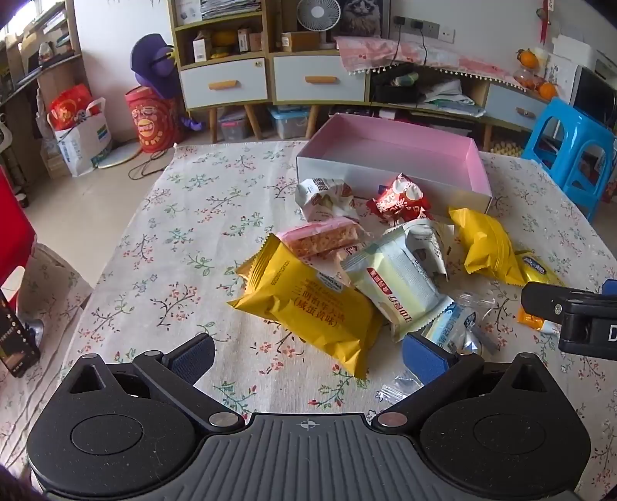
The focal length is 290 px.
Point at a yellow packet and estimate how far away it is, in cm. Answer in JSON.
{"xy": [331, 315], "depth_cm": 20.0}
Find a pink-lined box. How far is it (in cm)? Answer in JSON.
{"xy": [365, 152], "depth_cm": 44.3}
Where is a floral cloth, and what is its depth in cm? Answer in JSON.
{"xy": [166, 288], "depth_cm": 27.3}
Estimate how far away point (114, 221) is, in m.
0.911
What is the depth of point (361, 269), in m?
0.237
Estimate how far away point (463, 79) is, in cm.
97.3
